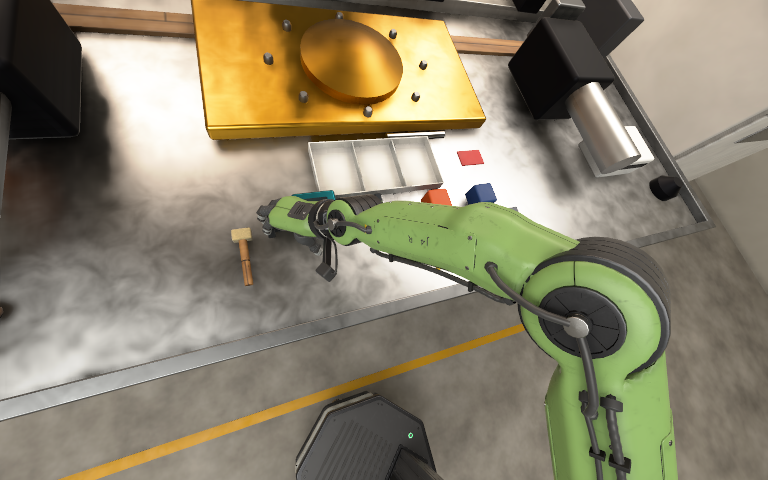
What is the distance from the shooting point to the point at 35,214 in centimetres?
53.6

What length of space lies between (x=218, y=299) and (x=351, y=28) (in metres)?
0.749

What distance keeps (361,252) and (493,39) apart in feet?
3.245

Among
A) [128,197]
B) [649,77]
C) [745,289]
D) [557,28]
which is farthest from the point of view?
[745,289]

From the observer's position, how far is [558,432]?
0.247 meters

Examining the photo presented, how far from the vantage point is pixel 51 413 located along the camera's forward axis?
1.081 m

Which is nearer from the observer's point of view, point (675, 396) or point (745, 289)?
point (675, 396)

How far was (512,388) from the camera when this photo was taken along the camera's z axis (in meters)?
1.583

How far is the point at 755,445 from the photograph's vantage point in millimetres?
1887

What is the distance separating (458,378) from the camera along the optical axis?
152.4 cm

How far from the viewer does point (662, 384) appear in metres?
0.203

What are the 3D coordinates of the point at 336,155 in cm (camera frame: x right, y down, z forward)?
(-12.2, -21.6, 74.8)

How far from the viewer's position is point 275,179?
0.684 m

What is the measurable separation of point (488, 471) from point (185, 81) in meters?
1.929

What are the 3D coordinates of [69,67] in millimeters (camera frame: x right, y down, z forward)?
(-644, -353, 598)

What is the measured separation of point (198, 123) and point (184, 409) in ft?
3.768

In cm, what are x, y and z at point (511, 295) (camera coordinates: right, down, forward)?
(10.0, 4.3, 22.8)

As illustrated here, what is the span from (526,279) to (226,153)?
2.260 ft

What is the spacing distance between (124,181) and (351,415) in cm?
103.0

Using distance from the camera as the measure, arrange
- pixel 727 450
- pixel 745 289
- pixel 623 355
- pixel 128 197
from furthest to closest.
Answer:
1. pixel 745 289
2. pixel 727 450
3. pixel 128 197
4. pixel 623 355

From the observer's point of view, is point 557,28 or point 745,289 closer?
point 557,28

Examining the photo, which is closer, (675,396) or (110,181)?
(110,181)

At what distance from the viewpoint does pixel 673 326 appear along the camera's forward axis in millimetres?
2048
